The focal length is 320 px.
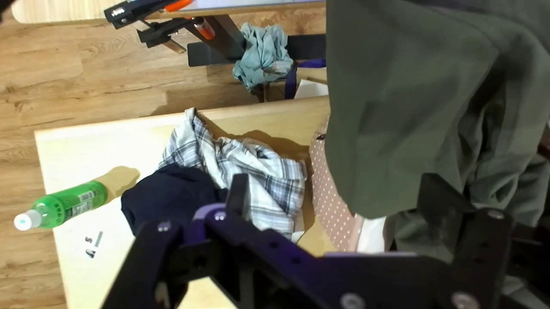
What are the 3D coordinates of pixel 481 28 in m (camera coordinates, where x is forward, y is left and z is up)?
(0.213, -0.138, 0.086)

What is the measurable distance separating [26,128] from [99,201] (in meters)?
0.790

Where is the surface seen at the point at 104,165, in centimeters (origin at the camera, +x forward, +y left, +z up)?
(75.3, 41.2, -2.3)

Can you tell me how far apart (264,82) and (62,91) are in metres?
0.810

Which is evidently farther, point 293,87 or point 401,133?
point 293,87

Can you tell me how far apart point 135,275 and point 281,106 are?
25.20 inches

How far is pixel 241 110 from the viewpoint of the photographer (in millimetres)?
716

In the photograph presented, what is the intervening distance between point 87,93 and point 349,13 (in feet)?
4.055

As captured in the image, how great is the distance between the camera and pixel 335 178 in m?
0.270

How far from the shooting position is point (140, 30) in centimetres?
47.6

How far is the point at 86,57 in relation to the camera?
117.7cm

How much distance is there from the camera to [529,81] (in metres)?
0.223

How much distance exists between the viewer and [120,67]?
3.850ft

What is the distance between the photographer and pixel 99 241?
77.5 cm

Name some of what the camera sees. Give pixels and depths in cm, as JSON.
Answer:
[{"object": "bluish cloth", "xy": [264, 56], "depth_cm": 94.9}, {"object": "plaid cloth", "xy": [262, 167], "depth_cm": 64.7}, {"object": "navy cloth", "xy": [169, 195], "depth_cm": 67.5}, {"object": "green bottle", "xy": [71, 206], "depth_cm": 63.4}]

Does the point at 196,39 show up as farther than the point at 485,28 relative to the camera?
Yes

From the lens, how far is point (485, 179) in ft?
0.937

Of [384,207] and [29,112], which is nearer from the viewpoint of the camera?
[384,207]
